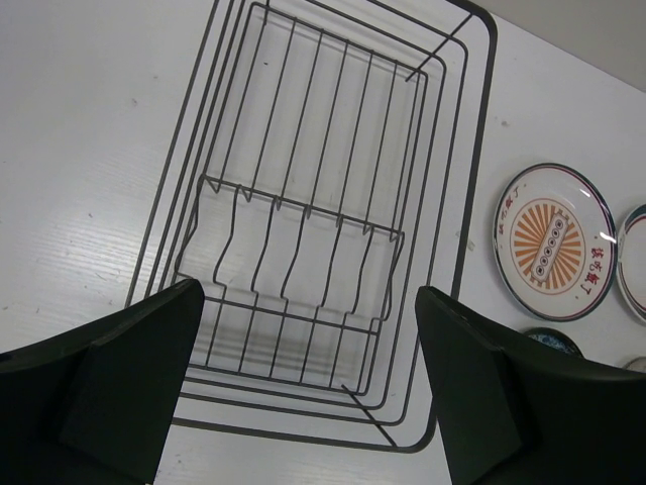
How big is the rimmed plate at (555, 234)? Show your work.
Physical size ≈ 20.6 cm
Edge pixels: (555, 164), (555, 320)
Apparent size = 320 - 164 = 156 px
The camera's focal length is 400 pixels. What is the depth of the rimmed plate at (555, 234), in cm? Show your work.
Distance from the camera = focal length · physical size / apparent size = 400 · 20.6 / 156 = 52.8 cm
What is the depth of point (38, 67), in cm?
35.8
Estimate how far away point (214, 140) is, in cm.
39.8
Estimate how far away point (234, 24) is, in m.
0.414
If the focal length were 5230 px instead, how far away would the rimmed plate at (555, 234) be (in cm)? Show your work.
Distance from the camera = focal length · physical size / apparent size = 5230 · 20.6 / 156 = 690.6 cm
